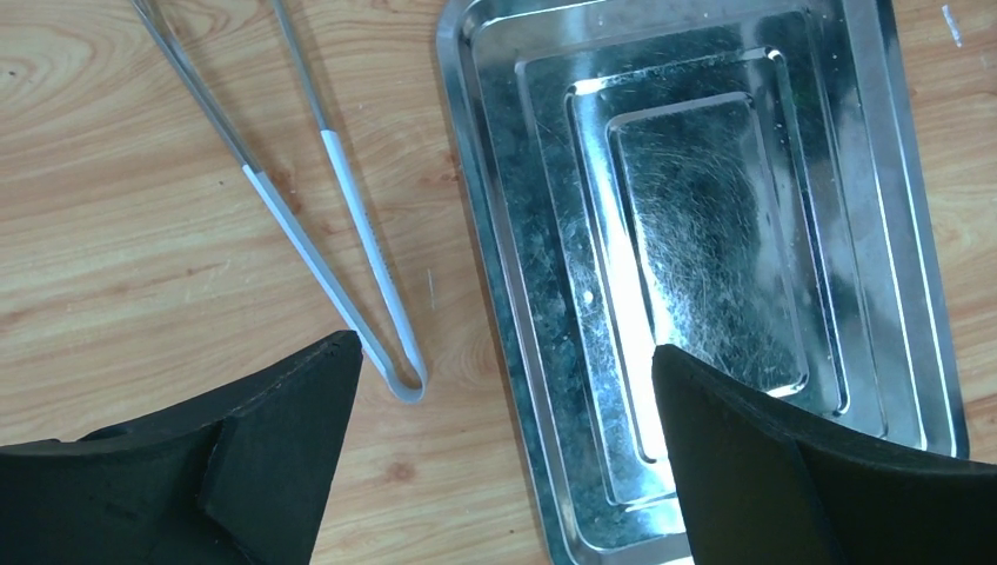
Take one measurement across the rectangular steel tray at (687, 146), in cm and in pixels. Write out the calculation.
True size ≈ 25.9 cm
Edge pixels: (491, 293), (927, 215)
Size in the image = √((927 − 491)² + (293 − 215)²) = 443 px
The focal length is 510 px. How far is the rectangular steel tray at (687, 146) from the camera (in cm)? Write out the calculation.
Depth = focal length × true size / size in the image = 510 × 25.9 / 443 = 29.8 cm
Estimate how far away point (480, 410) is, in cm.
28.7
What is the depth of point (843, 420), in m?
0.302
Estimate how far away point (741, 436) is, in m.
0.092
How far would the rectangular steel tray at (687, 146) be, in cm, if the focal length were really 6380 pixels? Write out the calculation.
Depth = focal length × true size / size in the image = 6380 × 25.9 / 443 = 373.0 cm
